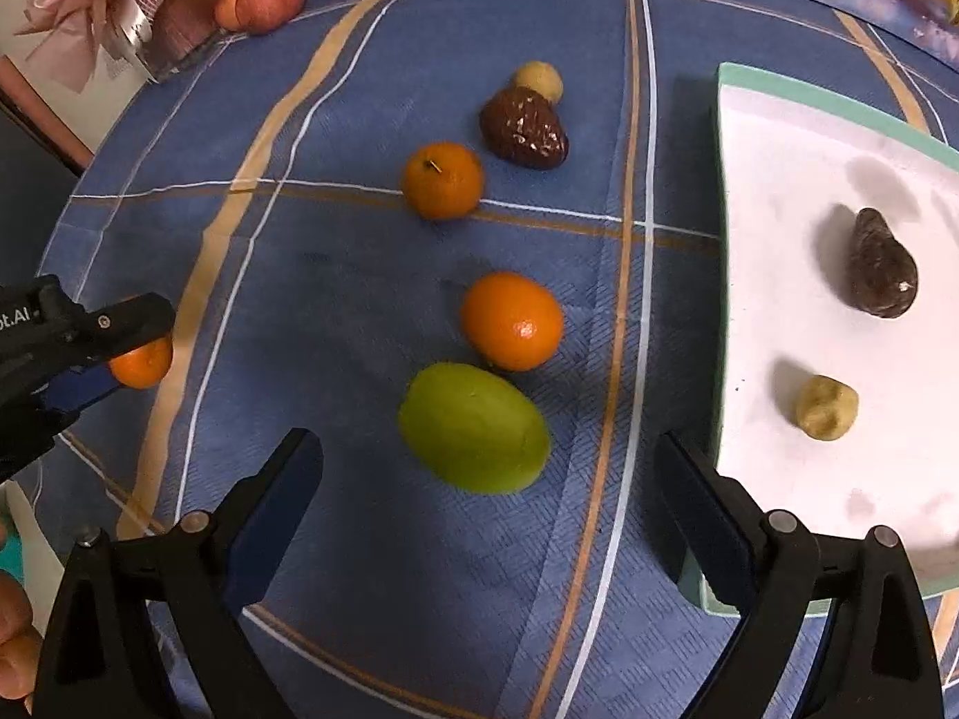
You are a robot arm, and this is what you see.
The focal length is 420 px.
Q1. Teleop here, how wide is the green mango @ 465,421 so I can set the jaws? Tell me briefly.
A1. About 4.8 cm across.

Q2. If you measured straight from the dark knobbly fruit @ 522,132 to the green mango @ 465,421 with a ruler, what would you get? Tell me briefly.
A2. Roughly 12.3 cm.

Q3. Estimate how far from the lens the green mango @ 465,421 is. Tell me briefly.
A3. About 11.9 cm.

